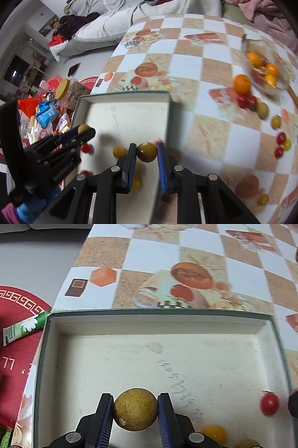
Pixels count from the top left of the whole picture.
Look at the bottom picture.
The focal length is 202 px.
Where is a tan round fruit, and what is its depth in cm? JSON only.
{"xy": [135, 409], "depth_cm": 10.5}
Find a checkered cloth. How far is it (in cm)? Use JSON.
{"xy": [199, 231], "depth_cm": 26.3}
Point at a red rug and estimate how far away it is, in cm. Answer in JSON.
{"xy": [9, 306], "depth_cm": 42.1}
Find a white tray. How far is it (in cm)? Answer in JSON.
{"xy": [160, 323], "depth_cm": 17.2}
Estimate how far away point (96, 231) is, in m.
0.252
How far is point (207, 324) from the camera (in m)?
0.176
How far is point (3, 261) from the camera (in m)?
0.969
